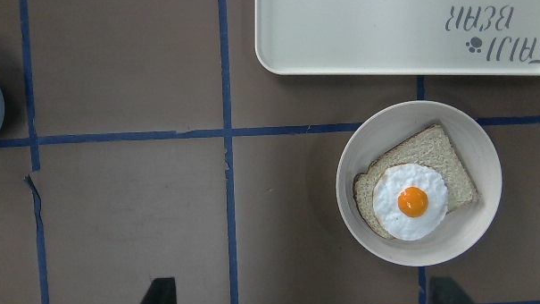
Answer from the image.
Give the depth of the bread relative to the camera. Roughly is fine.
50 cm
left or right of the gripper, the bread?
right
